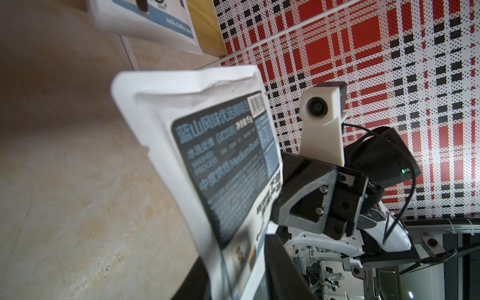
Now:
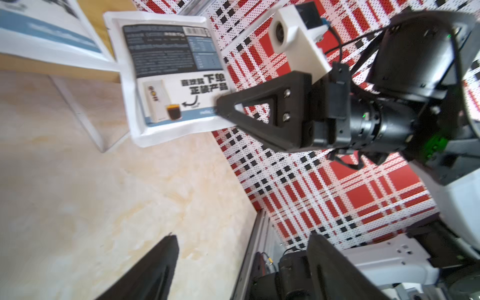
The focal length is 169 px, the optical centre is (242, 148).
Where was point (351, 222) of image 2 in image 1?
hidden
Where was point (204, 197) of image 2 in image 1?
hidden
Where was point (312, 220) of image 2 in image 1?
hidden
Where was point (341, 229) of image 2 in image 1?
hidden
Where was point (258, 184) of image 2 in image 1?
hidden
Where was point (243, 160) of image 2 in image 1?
hidden
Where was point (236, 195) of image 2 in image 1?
hidden
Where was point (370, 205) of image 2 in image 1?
hidden
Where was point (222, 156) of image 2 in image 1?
hidden
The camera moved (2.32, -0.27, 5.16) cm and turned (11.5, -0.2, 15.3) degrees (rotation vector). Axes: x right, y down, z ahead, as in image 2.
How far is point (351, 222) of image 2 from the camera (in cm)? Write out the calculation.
Same point in image 1: hidden, so can't triangulate
Estimated depth ≈ 60.7 cm
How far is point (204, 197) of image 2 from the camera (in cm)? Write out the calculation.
Same point in image 1: hidden, so can't triangulate
Estimated depth ≈ 40.4 cm
